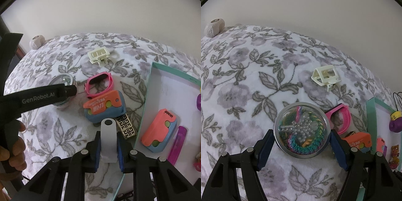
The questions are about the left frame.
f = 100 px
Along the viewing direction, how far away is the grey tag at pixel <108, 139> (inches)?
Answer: 3.9 in.
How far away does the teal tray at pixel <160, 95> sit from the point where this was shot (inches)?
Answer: 6.2 in.
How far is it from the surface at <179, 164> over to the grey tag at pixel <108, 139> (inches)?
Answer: 5.5 in.
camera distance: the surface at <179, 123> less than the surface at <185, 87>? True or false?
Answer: True.
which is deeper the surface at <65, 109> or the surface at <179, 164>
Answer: The surface at <65, 109>.
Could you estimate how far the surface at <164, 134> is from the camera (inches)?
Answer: 4.3 in.
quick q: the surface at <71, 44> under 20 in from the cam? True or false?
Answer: True.
